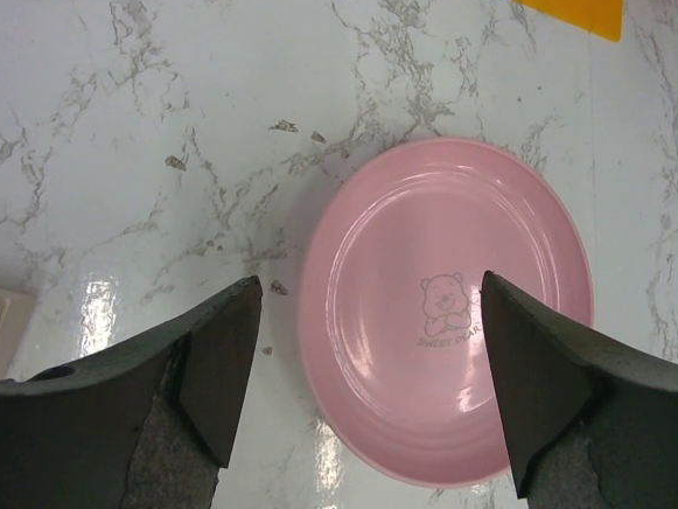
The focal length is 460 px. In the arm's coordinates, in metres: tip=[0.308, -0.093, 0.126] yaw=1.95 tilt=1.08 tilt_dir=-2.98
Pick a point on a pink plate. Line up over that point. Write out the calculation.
Pink plate: at (444, 210)
Spot straight below the gripper: (306, 293)
Gap right in the picture ≈ 0.095 m
Gap up in the picture ≈ 0.054 m
Picture right, in the arm's axes = (cos(yaw), sin(yaw)) = (cos(1.95), sin(1.95)) = (-0.370, 0.929)
Picture up, in the arm's axes = (-sin(yaw), cos(yaw)) = (-0.929, -0.370)
Move = gap right × picture right + gap up × picture up = 0.095 × (-0.370, 0.929) + 0.054 × (-0.929, -0.370) = (-0.085, 0.068) m
New position = tip + move = (0.308, -0.093) + (-0.085, 0.068) = (0.223, -0.025) m
Distance to move = √((-0.085)² + 0.068²) = 0.109 m
Lined up before moving (within 0.02 m)? 0.109 ≥ 0.02, so no
